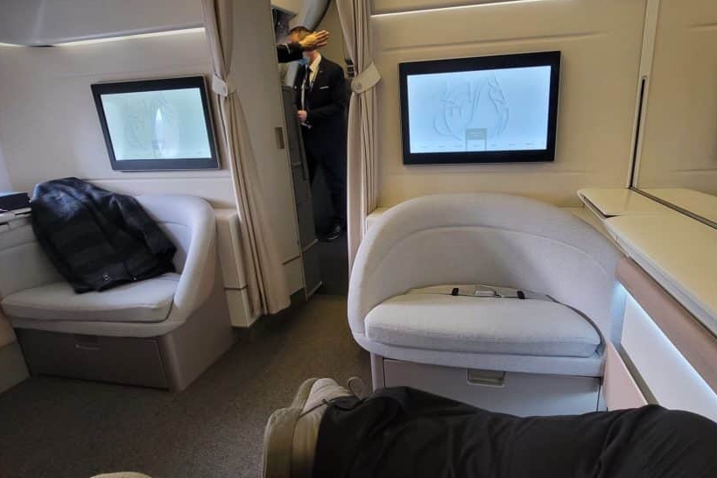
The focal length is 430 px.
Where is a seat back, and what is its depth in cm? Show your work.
Pixel: (486, 253)
Edge pixels: (362, 248), (615, 261)
Size in pixels = sqrt((615 - 362)^2 + (261 - 248)^2) = 253 px
Real size: about 77.2 cm
Depth = focal length * real size / size in pixels = 430 * 77.2 / 253 = 131.2 cm
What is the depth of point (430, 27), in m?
1.445
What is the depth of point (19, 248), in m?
1.478
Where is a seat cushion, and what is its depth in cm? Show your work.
Pixel: (482, 326)
Edge pixels: (366, 319), (599, 334)
Size in pixels = sqrt((599 - 366)^2 + (334 - 319)^2) = 233 px
Real size: about 62.0 cm
Depth = focal length * real size / size in pixels = 430 * 62.0 / 233 = 114.4 cm
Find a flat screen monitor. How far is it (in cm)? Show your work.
Pixel: (481, 109)
Edge pixels: (402, 116), (556, 101)
Size in pixels = sqrt((556 - 402)^2 + (116 - 101)^2) = 155 px
Real size: about 51.6 cm
Depth = focal length * real size / size in pixels = 430 * 51.6 / 155 = 143.1 cm
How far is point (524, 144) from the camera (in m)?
1.438
